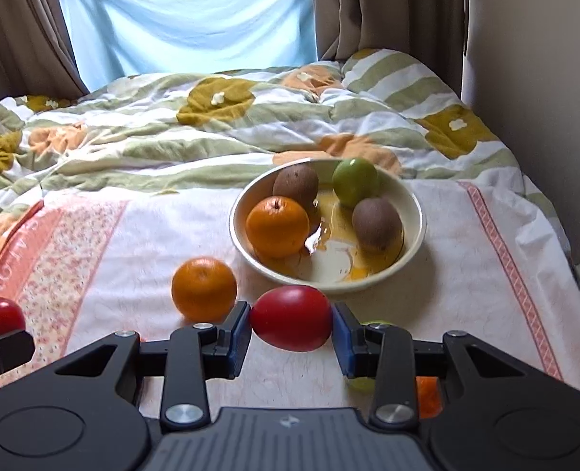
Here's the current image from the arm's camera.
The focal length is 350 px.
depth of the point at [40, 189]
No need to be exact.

88 cm.

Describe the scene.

A black gripper holds a shiny red fruit above a table covered with a pale cloth. Behind it is a white bowl with orange, green and brown fruits, and a few more fruits lie on the cloth. Further back there is a patterned fabric in green, white and yellow.

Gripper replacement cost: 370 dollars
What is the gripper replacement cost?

The gripper replacement cost is 370 dollars.

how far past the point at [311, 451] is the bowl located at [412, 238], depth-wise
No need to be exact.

It's 29 cm farther away.

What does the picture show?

It shows a black gripper holding a red fruit in front of a bowl of fruit on a cloth-covered surface.

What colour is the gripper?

The gripper is black.

